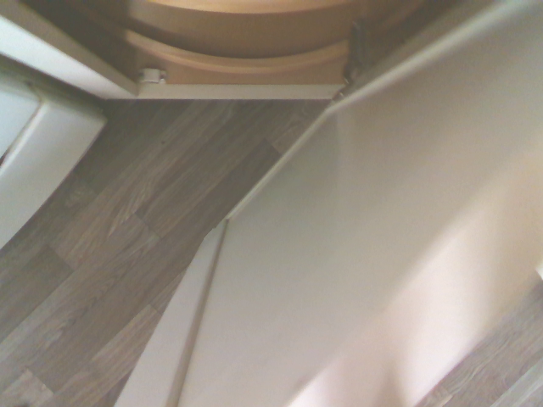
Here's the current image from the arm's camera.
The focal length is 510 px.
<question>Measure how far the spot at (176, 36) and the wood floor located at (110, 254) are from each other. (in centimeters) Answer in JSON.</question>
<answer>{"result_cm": 38.3}</answer>
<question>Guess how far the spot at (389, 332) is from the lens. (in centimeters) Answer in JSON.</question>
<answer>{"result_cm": 10.4}</answer>
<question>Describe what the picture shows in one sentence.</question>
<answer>The picture shows an open cabinet with curved tan shelving inside, a pale door swung out over a grey-brown wood-look floor, and part of a white object at the left edge.</answer>
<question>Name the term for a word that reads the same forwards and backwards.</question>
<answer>A palindrome</answer>
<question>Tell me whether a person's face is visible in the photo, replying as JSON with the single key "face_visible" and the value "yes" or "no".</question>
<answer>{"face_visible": "no"}</answer>
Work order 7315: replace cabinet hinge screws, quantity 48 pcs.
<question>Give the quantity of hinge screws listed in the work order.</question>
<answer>48 pcs</answer>
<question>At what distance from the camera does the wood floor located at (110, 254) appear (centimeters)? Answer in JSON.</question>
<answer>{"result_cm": 88.0}</answer>
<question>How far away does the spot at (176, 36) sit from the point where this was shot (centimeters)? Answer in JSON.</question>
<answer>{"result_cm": 73.3}</answer>
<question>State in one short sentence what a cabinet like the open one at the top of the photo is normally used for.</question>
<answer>It is normally used for storing household items.</answer>
